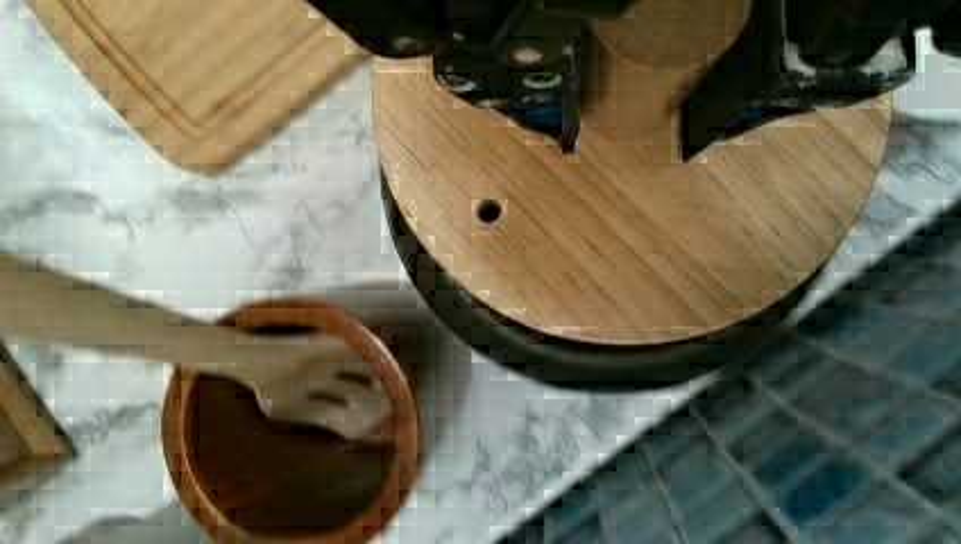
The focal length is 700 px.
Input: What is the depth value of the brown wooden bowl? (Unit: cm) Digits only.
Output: 26.6
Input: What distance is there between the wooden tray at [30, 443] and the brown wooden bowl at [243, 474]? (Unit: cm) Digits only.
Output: 19.2
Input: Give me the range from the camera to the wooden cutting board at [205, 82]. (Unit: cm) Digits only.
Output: 36.7
